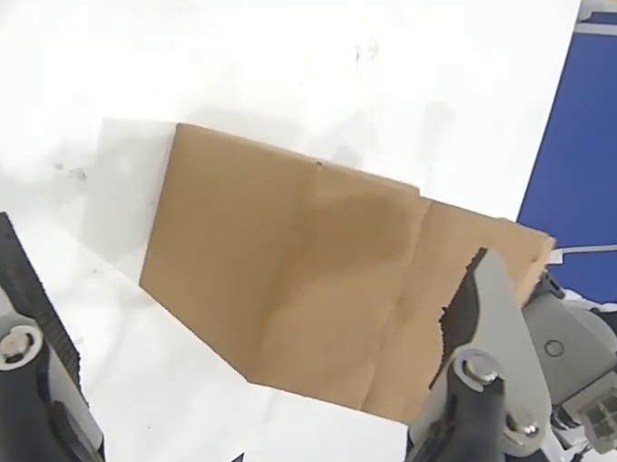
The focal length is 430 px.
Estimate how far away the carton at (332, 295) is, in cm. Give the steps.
Real size ≈ 8.4 cm
Opposite edges: (304, 396), (368, 173)
Size in the image = √((368 − 304)² + (396 − 173)²) = 232 px
Distance from the camera = focal length × real size ÷ size in the image = 430 × 8.4 ÷ 232 = 15.6 cm
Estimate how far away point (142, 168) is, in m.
0.187
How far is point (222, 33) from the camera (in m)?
0.189
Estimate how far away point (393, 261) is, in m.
0.148
